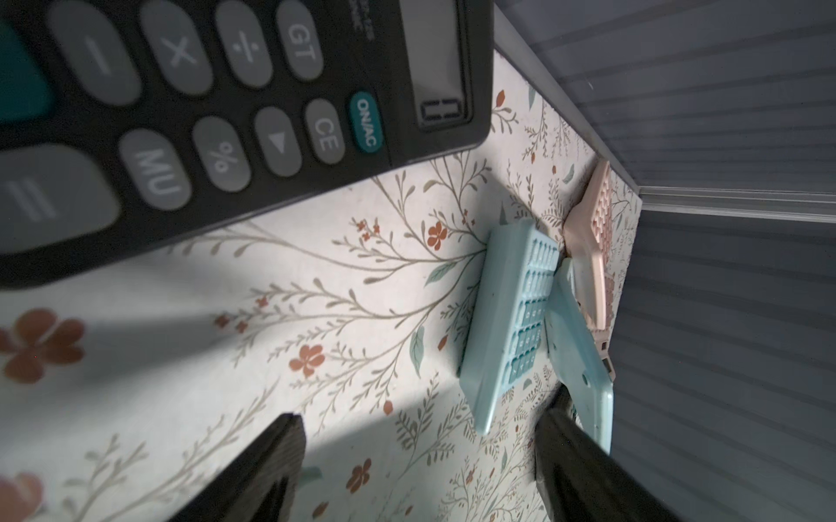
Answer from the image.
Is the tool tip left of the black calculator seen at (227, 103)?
No.
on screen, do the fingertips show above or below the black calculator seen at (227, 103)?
Below.
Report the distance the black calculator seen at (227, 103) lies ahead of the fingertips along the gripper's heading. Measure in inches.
0.8 inches.
